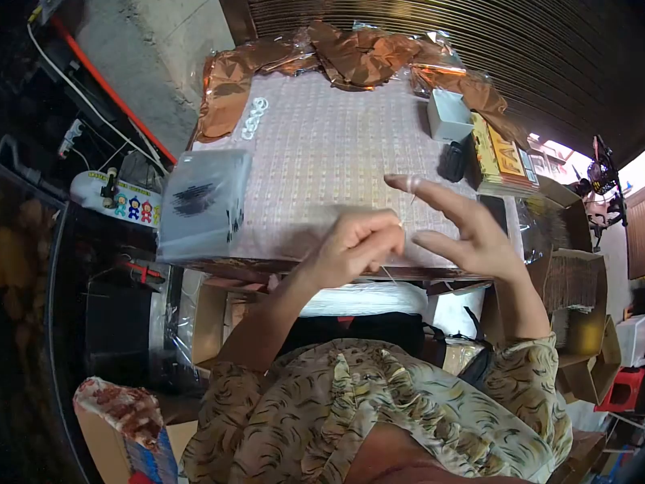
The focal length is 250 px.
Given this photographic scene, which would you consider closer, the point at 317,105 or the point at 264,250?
the point at 264,250

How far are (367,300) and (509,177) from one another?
45.4 centimetres

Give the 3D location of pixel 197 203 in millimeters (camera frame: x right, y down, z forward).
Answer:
(-290, -89, 520)

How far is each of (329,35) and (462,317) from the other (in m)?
1.234

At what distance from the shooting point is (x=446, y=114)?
476 millimetres

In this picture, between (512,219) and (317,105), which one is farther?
(317,105)

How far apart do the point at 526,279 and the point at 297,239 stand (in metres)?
0.405

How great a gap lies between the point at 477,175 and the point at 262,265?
52.8cm

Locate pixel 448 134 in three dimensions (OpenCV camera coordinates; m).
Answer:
(0.307, -0.264, 0.511)

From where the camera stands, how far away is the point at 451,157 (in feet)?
1.671

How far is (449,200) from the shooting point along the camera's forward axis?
0.223 metres

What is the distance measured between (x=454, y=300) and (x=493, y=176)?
67.1 cm

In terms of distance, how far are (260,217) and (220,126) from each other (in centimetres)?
33.7

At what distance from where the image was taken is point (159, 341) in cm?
98.4

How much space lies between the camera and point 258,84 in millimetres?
650

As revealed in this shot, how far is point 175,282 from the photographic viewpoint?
44.58 inches

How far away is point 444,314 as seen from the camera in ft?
3.073

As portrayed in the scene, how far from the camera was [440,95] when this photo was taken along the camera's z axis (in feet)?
1.604

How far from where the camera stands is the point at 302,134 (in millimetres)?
574

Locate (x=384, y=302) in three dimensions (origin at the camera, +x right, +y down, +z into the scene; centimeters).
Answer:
(15.3, 15.0, 59.4)
